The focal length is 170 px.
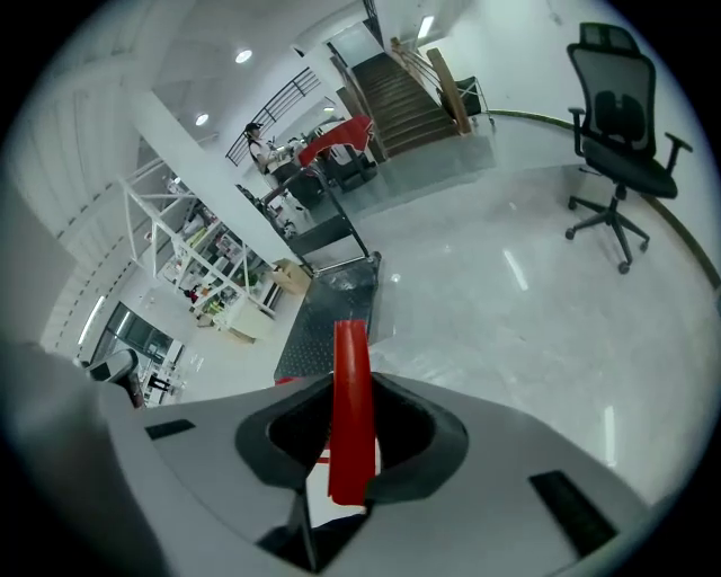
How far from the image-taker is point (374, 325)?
1020mm

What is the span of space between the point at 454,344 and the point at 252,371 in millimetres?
1699

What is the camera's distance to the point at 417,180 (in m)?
1.281

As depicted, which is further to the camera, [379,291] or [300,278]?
[300,278]

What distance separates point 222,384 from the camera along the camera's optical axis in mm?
1581

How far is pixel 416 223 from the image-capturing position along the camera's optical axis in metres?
1.237

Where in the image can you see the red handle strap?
[352, 411]

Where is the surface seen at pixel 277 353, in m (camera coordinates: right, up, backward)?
(-0.699, -0.538, -1.367)

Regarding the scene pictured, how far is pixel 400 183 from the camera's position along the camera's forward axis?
4.679 ft

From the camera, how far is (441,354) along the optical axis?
724 mm

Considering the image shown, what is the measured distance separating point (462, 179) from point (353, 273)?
1031mm

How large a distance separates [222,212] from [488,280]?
2104mm

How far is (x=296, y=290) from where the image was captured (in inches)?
63.23

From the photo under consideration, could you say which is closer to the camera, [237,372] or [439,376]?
[439,376]

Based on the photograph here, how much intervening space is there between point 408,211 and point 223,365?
2.732m

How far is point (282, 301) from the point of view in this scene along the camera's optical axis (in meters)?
1.805

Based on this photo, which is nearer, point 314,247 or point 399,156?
point 314,247

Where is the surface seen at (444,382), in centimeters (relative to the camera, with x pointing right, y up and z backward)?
(37.9, -39.5, -64.3)
